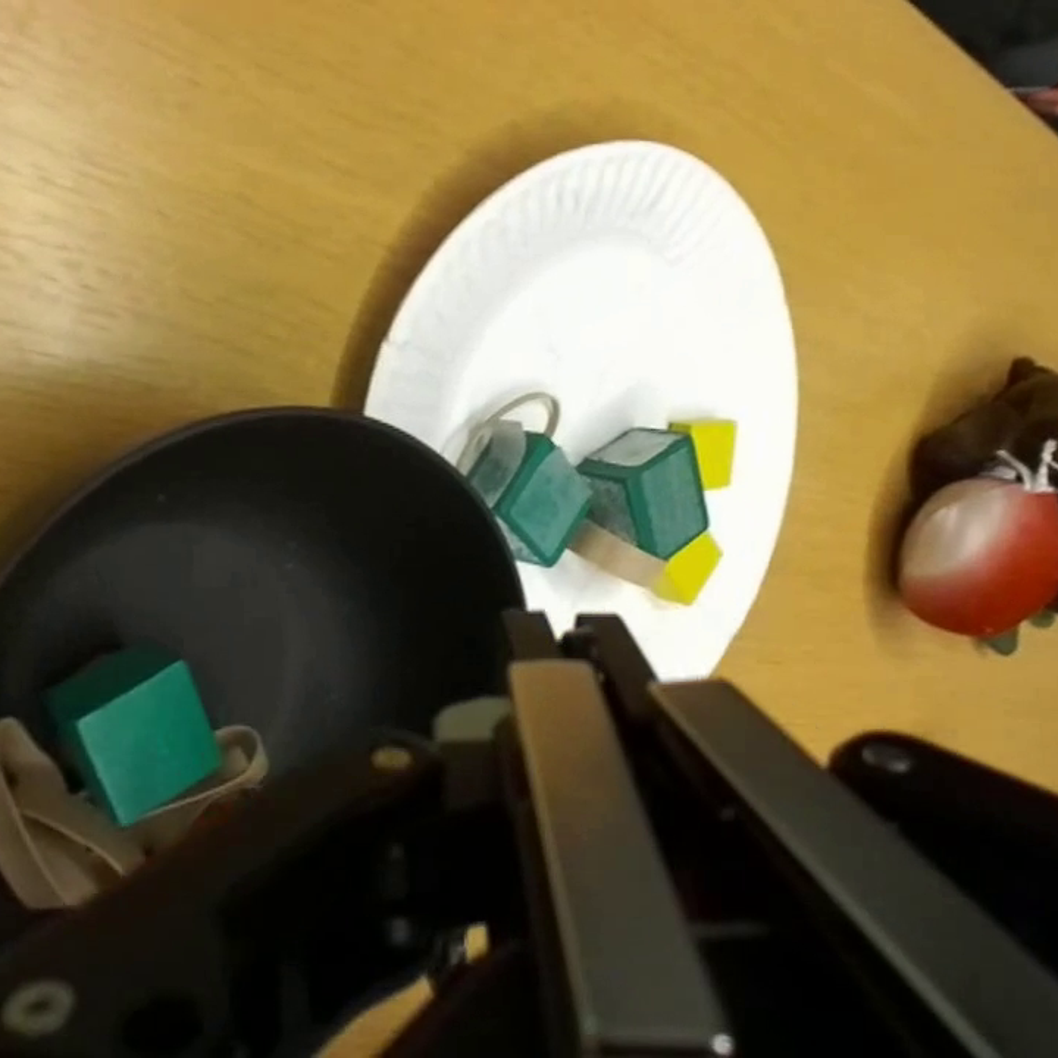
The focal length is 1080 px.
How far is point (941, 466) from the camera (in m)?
0.55
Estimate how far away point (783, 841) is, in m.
0.10
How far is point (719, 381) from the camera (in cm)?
42.4
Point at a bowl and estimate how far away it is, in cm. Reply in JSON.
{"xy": [281, 545], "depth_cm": 30.9}
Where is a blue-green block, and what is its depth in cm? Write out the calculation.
Location: (124, 707)
Edges: (97, 661), (175, 797)
Apparent size = √((175 - 97)² + (797 - 661)²) = 157 px
Actual size ≈ 4.0 cm
Depth = focal length × actual size / apparent size = 1080 × 4.0 / 157 = 27.5 cm
